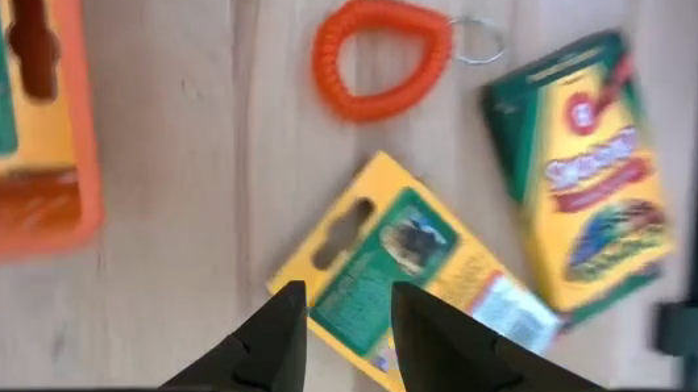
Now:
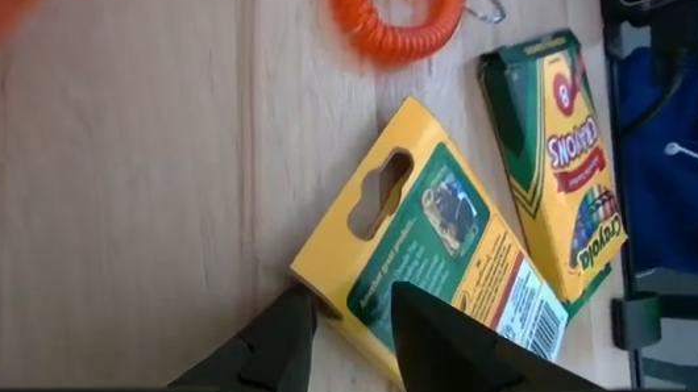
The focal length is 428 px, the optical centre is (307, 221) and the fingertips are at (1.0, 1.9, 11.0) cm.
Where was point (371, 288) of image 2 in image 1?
[331, 305]
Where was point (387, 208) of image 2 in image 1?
[347, 245]
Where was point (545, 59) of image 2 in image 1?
[558, 82]
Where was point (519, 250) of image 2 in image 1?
[496, 268]
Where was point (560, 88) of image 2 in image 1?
[576, 108]
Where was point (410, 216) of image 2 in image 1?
[367, 249]
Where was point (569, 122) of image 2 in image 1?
[585, 142]
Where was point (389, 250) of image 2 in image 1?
[346, 277]
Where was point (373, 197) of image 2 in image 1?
[335, 238]
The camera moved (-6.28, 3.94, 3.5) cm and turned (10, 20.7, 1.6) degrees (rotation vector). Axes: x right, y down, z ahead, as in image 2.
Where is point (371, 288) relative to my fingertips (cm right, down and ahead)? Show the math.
Same point in image 1: (331, 305)
Lens distortion: small
Corrected for the turn = (331, 305) rotated by (-10, -20.7, -1.6) degrees = (173, 395)
Disparity in x = 173 − 371 = -198 px
Pixels from centre = 173 − 307 = -134 px
Depth = (focal length × move right − pixels from centre × move ahead) / disparity = (428 × (-6.28) − (-134) × 3.5) / (-198) = (-2687.84 − (-469)) / (-198) = -2218.84 / (-198) = 11.2 cm
Right of the camera = (x − centre x) × depth / focal length = (371 − 307) × 11.2 / 428 = 1.7 cm
Down from the camera = (y − centre y) × depth / focal length = (288 − 221) × 11.2 / 428 = 1.8 cm
From the fingertips = (right, down, depth) − fingertips = (1.7, 1.8, 11.2) − (1.0, 1.9, 11.0) = (0.7, -0.1, 0.2) cm
If I closed now, would that point be between the fingertips? yes
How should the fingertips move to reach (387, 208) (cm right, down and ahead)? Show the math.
Same point in image 1: (347, 245)
Lens distortion: small
Corrected for the turn = (347, 245) rotated by (-10, -20.7, -1.6) degrees = (190, 325)
Disparity in x = 190 − 387 = -197 px
Pixels from centre = 190 − 307 = -117 px
Depth = (focal length × move right − pixels from centre × move ahead) / disparity = (428 × (-6.28) − (-117) × 3.5) / (-197) = (-2687.84 − (-409.5)) / (-197) = -2278.34 / (-197) = 11.6 cm
Right of the camera = (x − centre x) × depth / focal length = (387 − 307) × 11.6 / 428 = 2.2 cm
Down from the camera = (y − centre y) × depth / focal length = (208 − 221) × 11.6 / 428 = -0.4 cm
From the fingertips = (right, down, depth) − fingertips = (2.2, -0.4, 11.6) − (1.0, 1.9, 11.0) = (1.2, -2.3, 0.6) cm
If I closed now, would that point be between the fingertips? no
